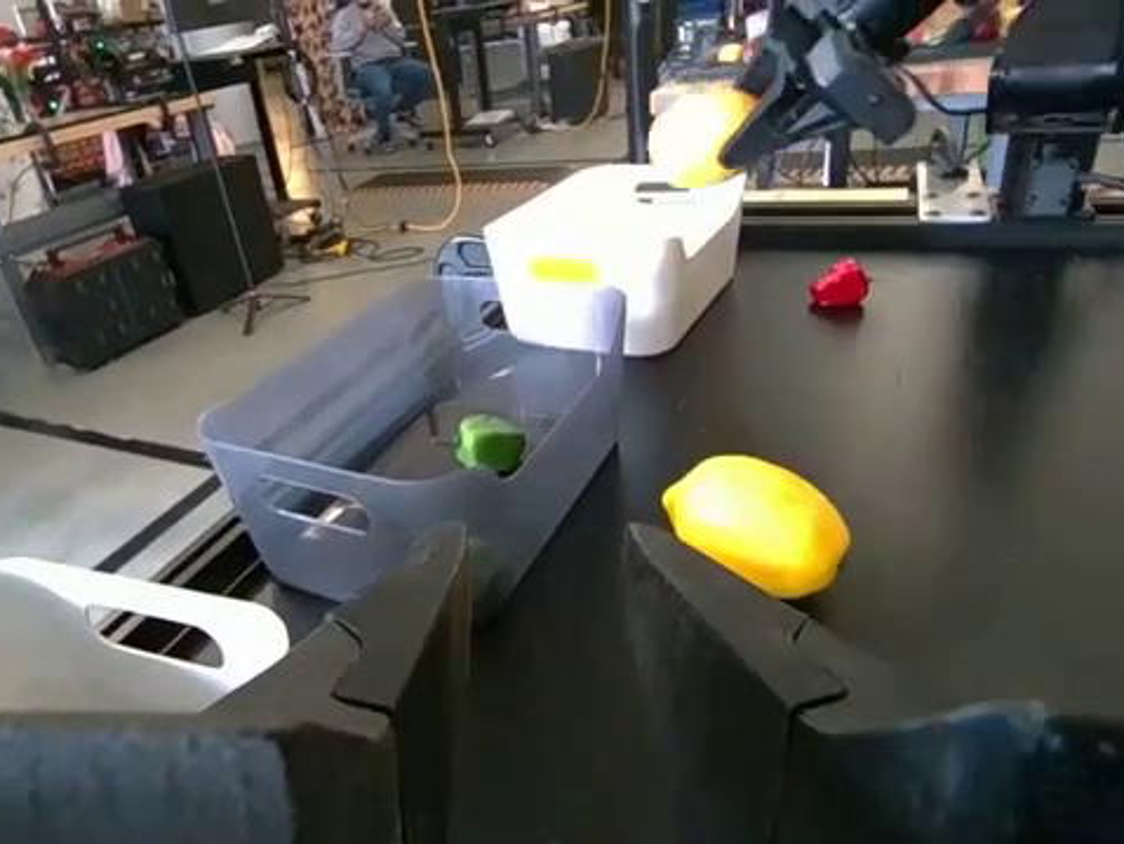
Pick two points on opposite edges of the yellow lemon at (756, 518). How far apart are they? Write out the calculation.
True size ≈ 6.4 cm
Opposite edges: (684, 475), (835, 565)
Size in pixels = √((835 − 684)² + (565 − 475)²) = 176 px
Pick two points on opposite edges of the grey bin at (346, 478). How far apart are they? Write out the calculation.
True size ≈ 19.7 cm
Opposite edges: (200, 427), (608, 455)
Size in pixels = √((608 − 200)² + (455 − 427)²) = 409 px
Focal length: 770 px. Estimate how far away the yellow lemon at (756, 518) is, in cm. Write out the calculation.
Distance from the camera = focal length × true size / size in pixels = 770 × 6.4 / 176 = 28.0 cm
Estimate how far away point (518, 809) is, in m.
0.235
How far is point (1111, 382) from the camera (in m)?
0.397
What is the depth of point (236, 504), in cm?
32.6
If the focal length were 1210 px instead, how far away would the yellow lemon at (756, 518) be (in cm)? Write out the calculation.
Distance from the camera = focal length × true size / size in pixels = 1210 × 6.4 / 176 = 44.0 cm
